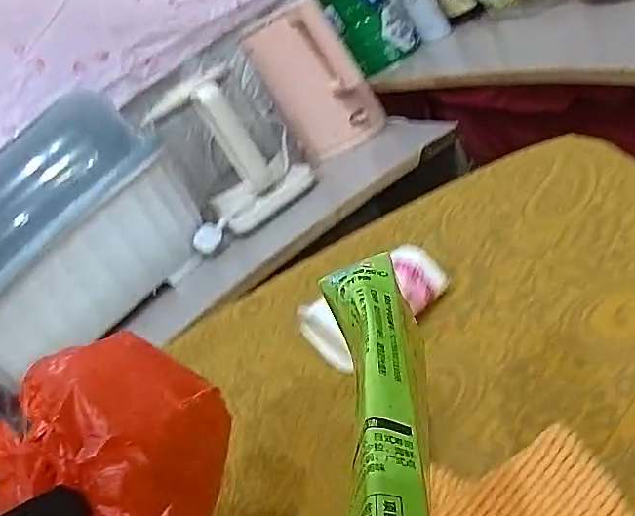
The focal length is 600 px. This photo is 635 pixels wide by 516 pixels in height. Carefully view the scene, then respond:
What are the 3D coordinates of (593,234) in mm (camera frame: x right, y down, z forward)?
(182, -23, 378)

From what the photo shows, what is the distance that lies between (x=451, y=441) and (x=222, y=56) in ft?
2.928

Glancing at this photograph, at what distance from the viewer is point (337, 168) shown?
882 mm

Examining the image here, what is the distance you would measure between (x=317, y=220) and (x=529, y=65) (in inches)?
12.55

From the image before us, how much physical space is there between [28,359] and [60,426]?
2.205 feet

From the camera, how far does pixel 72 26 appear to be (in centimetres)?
89.1

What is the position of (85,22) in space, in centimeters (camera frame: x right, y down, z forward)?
(-38.2, -40.6, 89.9)

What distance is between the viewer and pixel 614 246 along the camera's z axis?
13.98 inches

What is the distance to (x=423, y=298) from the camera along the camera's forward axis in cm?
39.0

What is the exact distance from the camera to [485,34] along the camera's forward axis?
915 millimetres

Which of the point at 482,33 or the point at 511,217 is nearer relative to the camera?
the point at 511,217

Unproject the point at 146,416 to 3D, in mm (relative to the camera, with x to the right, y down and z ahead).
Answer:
(-55, 48, 181)

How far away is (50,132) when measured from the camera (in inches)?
31.48

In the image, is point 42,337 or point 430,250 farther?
point 42,337

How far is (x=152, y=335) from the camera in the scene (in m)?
0.743

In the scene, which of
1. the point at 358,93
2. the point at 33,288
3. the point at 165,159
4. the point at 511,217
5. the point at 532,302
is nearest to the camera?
the point at 532,302

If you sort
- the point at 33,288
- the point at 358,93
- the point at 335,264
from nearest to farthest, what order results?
the point at 335,264 < the point at 33,288 < the point at 358,93

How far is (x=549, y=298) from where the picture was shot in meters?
0.346

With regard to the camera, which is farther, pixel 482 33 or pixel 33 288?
pixel 482 33

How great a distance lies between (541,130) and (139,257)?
1.835 feet

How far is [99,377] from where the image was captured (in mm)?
187

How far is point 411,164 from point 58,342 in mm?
527
